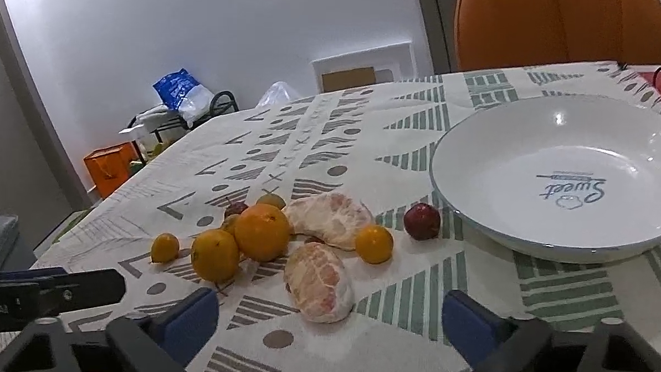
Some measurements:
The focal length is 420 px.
Query: From this view, does the small orange fruit located at x=373, y=243 appear wider than 6 centimetres?
Result: no
Query: Is the white plate located at x=580, y=180 sitting left or right of the red fruit located at x=423, y=220 in the photo?
Result: right
Query: Looking at this image, is the red fruit located at x=423, y=220 too wide for a gripper whose fingers open to 4.7 centimetres?
Result: no
Query: The white plate located at x=580, y=180 is fixed in place; which horizontal direction should the small orange fruit located at x=373, y=243 be shifted to reach it?
Result: right
Query: To bring the white plate located at x=580, y=180 over to the small orange fruit located at x=373, y=243, does the robot need to move it down or up in the image?
Result: down
